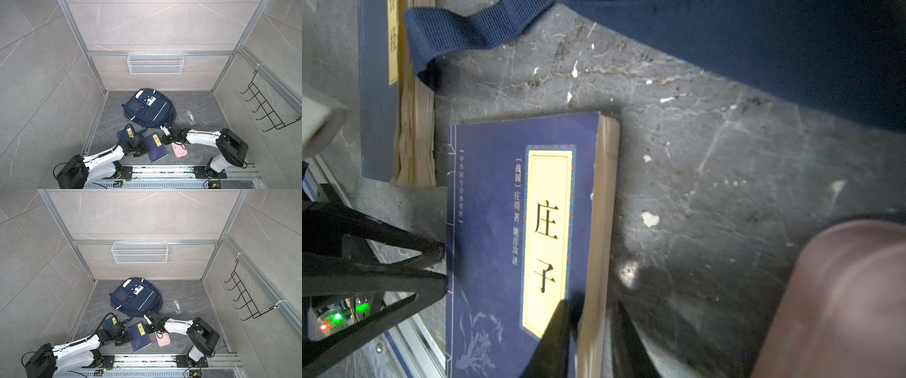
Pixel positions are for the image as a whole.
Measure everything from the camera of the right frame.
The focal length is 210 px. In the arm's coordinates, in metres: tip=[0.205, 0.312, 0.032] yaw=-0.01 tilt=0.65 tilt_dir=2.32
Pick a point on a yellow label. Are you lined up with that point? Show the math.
Yellow label: at (548, 245)
Going straight down, the gripper lands at: (588, 310)
Offset right in the image ≈ -0.023 m
Offset up in the image ≈ 0.024 m
Image right, in the arm's axes = (cos(yaw), sin(yaw)) = (cos(-0.01), sin(-0.01)) = (1.000, -0.010)
Image up, in the arm's axes = (-sin(yaw), cos(yaw)) = (0.010, 1.000)
Move = offset right × image right + offset up × image up = -0.023 × (1.000, -0.010) + 0.024 × (0.010, 1.000) = (-0.023, 0.024) m
New position = tip + move = (0.205, 0.312) + (-0.023, 0.024) = (0.182, 0.336) m
Length of the move = √((-0.023)² + 0.024²) = 0.033 m
Lined up (within 0.02 m)? 0.033 ≥ 0.02, so no
